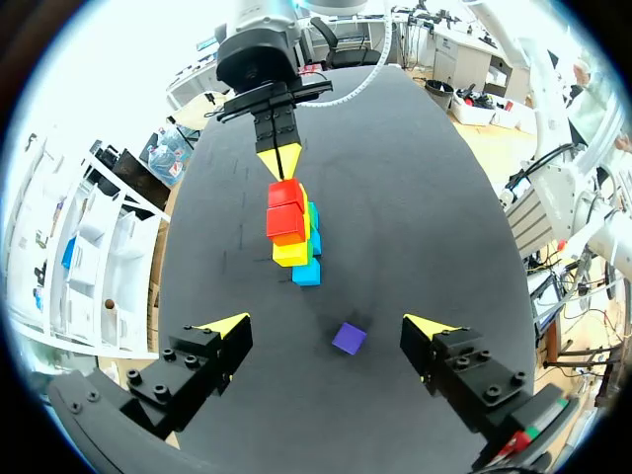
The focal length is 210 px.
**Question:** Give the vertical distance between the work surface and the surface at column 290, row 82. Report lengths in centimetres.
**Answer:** 18.6 cm

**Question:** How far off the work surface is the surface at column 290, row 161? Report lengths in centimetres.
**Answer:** 13.1 cm

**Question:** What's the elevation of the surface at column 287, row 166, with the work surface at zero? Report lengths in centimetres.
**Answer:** 12.8 cm

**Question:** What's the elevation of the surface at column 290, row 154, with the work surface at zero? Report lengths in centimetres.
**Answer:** 13.6 cm

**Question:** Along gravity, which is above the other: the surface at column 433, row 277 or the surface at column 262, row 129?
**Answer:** the surface at column 262, row 129

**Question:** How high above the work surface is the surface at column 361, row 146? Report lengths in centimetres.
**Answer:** 0.0 cm

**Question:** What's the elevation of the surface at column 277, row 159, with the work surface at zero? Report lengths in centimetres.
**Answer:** 13.5 cm

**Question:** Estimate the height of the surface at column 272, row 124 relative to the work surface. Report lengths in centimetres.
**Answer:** 15.6 cm

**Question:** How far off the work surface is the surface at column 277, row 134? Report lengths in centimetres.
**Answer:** 15.1 cm

